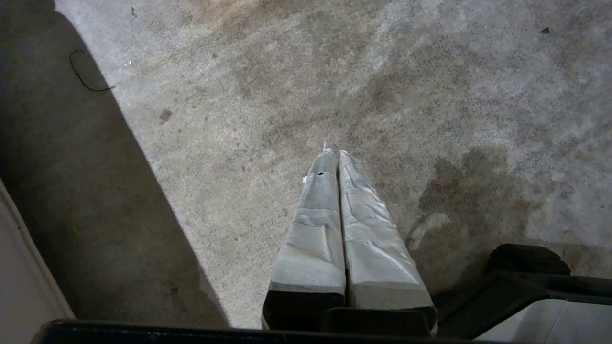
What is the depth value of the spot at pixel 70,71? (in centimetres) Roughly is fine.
56 cm
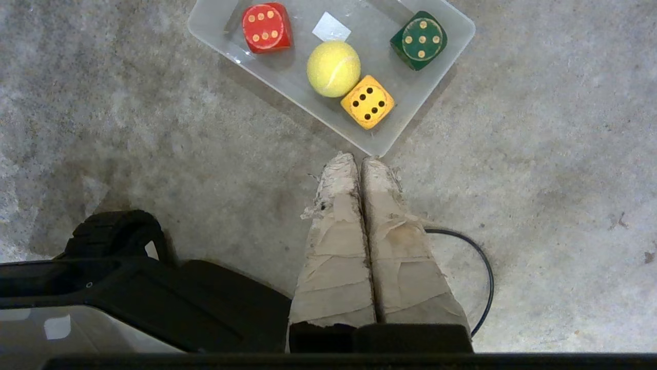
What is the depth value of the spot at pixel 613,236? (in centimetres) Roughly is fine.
47 cm
